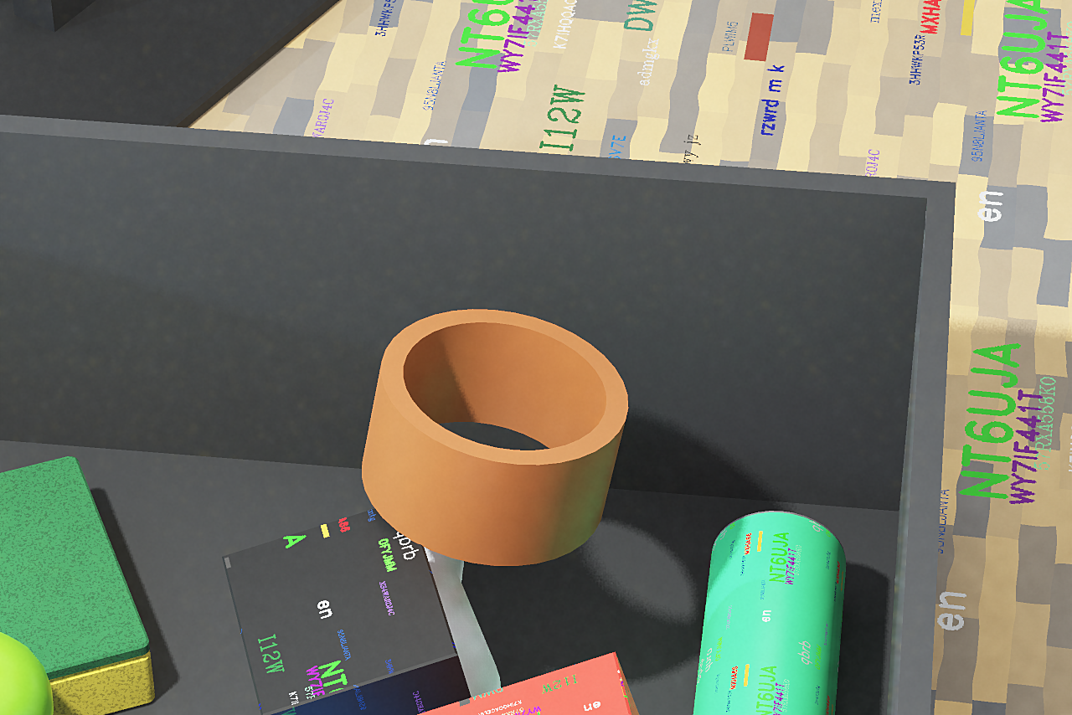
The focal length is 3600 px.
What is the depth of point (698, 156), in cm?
165.6
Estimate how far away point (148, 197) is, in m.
1.413
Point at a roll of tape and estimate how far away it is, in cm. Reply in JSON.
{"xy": [481, 481], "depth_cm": 129.3}
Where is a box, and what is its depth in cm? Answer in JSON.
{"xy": [344, 622], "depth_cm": 129.5}
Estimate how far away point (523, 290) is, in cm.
142.3
